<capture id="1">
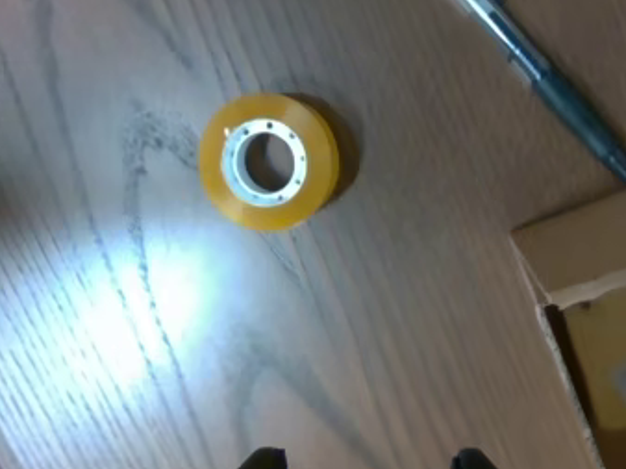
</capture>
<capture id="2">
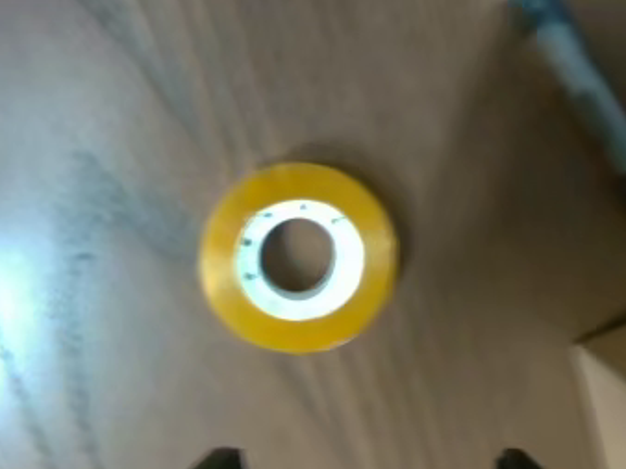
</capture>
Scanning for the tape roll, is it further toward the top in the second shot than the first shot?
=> No
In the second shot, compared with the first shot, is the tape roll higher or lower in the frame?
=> Lower
